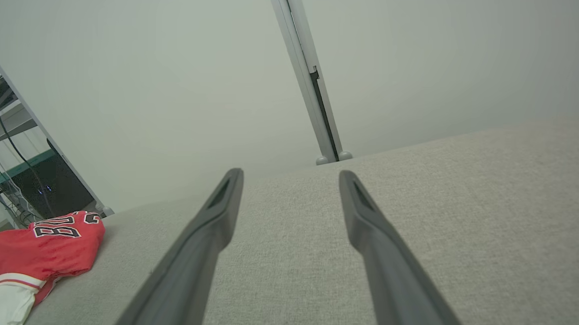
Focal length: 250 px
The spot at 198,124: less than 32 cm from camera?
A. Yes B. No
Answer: B
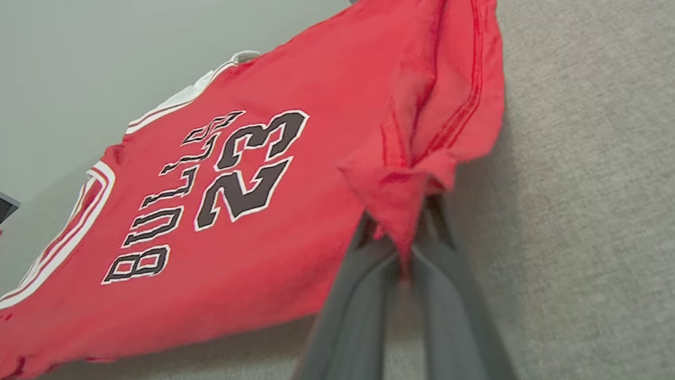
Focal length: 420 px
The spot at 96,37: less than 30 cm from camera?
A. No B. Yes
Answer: A
